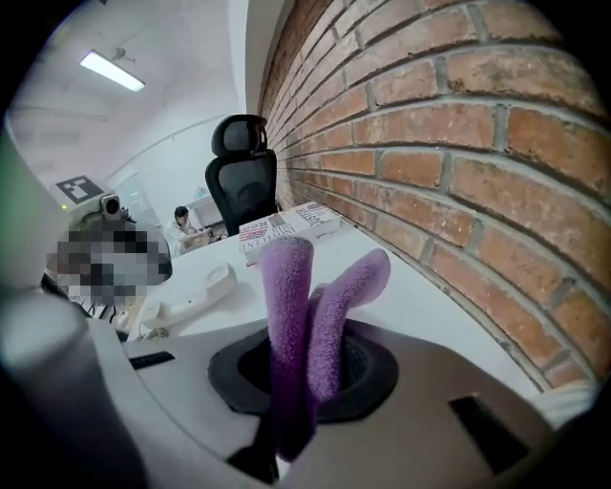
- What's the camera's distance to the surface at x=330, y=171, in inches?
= 15.0
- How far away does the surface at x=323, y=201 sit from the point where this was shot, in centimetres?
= 50.5
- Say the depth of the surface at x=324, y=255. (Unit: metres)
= 0.288
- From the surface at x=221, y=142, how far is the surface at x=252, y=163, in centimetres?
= 16.4
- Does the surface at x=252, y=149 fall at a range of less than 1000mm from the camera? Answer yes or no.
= yes
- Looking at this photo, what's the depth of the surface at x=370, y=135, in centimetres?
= 20.5
